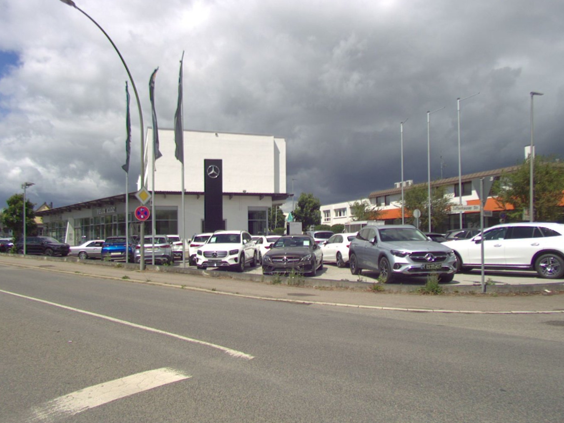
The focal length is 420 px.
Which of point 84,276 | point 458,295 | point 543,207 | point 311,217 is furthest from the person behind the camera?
point 311,217

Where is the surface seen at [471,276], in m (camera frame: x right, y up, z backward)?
(5.75, -1.94, -12.96)

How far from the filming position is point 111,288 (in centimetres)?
1247

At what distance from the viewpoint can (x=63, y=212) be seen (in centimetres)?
5311

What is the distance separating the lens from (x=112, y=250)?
22633mm

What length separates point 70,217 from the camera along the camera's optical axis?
176 ft

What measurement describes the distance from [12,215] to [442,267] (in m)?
33.9

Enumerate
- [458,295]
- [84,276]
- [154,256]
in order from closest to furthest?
[458,295]
[84,276]
[154,256]

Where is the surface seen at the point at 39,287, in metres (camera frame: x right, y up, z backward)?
(-7.41, -2.25, -12.27)

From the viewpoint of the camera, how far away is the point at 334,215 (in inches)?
2861

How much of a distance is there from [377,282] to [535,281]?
425 cm

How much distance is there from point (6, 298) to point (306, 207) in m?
33.0

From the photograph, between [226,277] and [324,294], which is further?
[226,277]

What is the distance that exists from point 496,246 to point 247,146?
97.2 feet

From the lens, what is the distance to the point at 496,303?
30.0ft

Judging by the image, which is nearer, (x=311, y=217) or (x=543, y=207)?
(x=543, y=207)

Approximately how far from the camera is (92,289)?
467 inches

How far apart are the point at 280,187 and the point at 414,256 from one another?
3138 centimetres

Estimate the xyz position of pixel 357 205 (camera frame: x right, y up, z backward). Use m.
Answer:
(9.74, 0.71, -54.63)

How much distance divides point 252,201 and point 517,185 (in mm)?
22086

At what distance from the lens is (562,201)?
30.4 m

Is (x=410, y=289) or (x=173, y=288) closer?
(x=410, y=289)

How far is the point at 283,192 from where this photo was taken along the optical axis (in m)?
41.9
